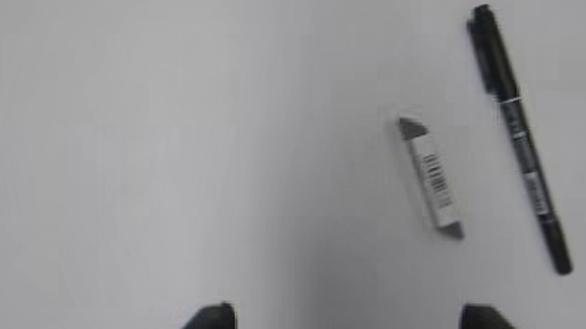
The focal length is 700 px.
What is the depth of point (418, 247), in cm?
34.6
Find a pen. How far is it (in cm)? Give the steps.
Pixel: (494, 61)
Edges: (476, 7), (559, 273)
Span in the image = √((559 - 476)² + (273 - 7)²) = 279 px
Real span ≈ 13.7 cm
Distance = focal length · real span / span in the image = 700 · 13.7 / 279 = 34.4 cm
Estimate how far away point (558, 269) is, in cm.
34.8
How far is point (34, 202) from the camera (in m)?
0.33
